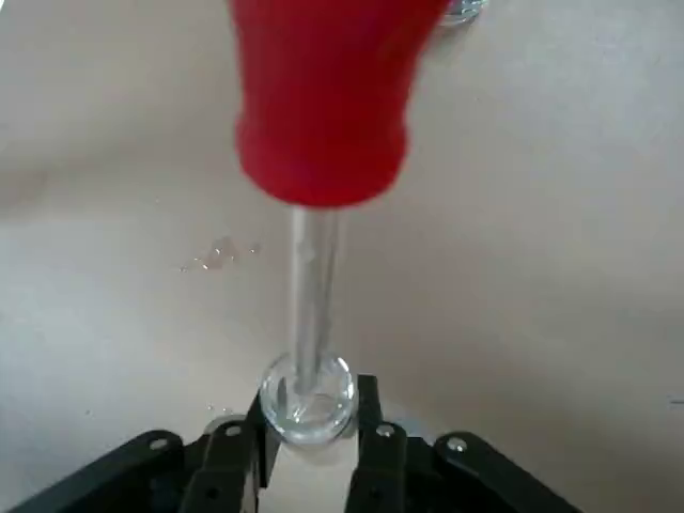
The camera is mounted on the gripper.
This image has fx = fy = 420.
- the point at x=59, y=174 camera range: 36.4 cm
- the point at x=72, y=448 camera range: 34.1 cm
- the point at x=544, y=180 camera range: 30.7 cm
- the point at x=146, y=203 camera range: 35.0 cm
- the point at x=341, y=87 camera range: 7.2 cm
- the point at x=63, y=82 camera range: 37.1 cm
